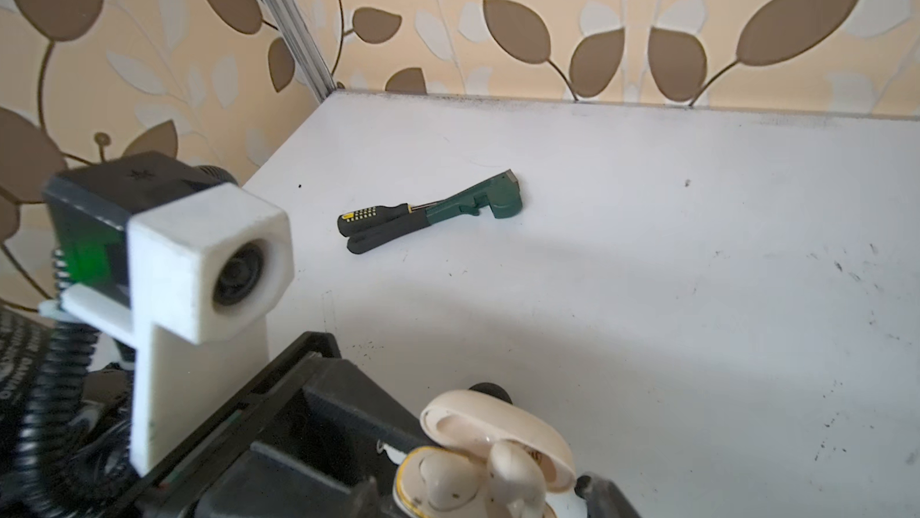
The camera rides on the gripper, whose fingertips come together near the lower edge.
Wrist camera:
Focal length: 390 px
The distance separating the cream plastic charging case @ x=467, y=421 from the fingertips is 3.5 cm.
